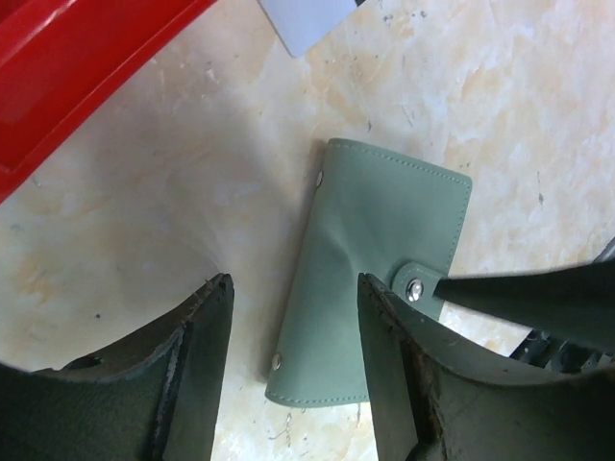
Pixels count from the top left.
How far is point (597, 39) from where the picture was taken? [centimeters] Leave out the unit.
25.6

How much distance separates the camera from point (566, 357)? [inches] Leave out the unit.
11.6

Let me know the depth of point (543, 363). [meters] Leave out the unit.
0.286

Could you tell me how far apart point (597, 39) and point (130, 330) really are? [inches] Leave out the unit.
12.0

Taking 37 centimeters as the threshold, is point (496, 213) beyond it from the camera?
no

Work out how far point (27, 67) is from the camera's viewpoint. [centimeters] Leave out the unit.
7.6

